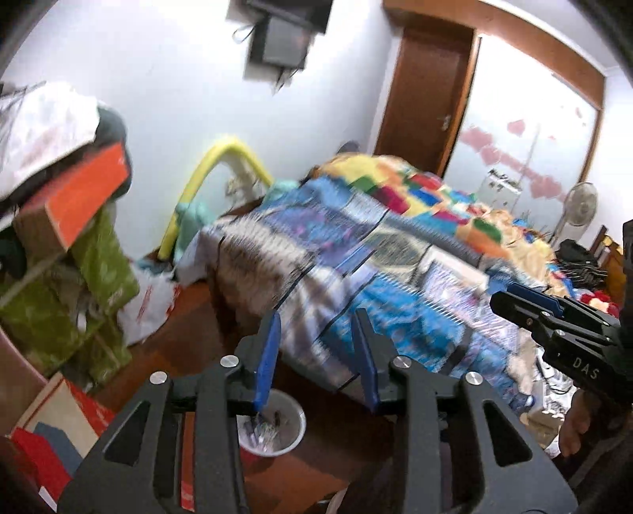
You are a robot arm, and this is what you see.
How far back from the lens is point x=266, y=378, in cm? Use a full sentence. The depth of point x=266, y=378 is 7.9 centimeters.
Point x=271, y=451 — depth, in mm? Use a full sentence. The depth of point x=271, y=451 is 532 millimeters.
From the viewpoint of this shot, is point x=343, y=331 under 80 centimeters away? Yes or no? Yes.
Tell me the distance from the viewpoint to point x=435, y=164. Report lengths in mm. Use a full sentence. From the lens, point x=435, y=164 is about 2610 millimeters away.
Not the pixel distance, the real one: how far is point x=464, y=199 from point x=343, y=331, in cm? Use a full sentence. The direct distance between point x=464, y=199 and point x=343, y=331 works out to 114.0 centimeters.
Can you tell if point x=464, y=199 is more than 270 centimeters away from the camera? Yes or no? No.
